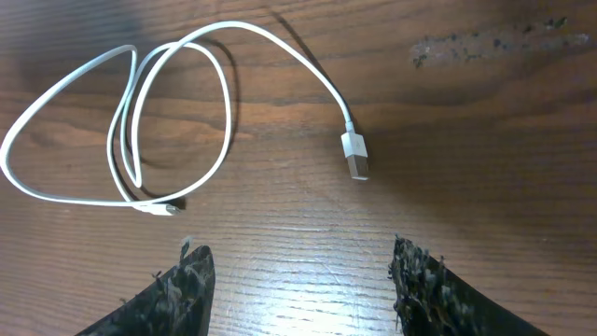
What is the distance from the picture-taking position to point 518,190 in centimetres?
15.0

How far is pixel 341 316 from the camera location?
0.17 m

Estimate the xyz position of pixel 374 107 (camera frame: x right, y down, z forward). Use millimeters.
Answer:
(45, -34, 175)

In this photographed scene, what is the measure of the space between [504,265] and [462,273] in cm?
2.0

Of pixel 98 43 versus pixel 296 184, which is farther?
pixel 98 43

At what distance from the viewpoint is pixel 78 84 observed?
0.24 meters

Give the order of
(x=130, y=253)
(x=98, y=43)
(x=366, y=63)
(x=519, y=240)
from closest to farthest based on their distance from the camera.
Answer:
1. (x=519, y=240)
2. (x=366, y=63)
3. (x=130, y=253)
4. (x=98, y=43)

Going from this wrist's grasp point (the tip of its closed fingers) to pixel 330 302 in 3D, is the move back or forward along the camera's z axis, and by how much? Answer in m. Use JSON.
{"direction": "forward", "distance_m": 0.078}

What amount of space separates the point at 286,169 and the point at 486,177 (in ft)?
0.36

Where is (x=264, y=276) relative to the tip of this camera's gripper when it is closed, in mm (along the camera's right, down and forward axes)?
(-19, 32, 90)

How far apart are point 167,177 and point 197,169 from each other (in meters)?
0.03

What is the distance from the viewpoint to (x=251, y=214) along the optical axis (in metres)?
0.19

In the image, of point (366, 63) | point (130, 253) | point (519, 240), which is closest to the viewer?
point (519, 240)

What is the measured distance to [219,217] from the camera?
19.8cm

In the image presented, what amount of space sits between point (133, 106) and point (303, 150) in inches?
5.41

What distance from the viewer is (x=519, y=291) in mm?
146

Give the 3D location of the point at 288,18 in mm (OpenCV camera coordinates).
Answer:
(-5, -96, 195)

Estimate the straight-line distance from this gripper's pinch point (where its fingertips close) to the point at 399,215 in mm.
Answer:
91

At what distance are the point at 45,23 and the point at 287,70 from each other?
0.24 meters

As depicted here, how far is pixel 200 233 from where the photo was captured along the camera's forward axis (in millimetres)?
201

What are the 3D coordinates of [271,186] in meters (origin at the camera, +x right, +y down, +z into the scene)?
(-0.015, 0.012, 0.189)

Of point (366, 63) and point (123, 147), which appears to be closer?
point (366, 63)

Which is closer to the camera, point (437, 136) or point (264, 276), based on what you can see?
point (437, 136)

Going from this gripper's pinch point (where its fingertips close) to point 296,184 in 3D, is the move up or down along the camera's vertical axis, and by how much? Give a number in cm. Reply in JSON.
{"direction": "up", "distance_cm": 2.4}

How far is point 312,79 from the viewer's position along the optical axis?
18.7 centimetres

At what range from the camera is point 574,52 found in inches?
5.84

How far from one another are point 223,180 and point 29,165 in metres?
0.19
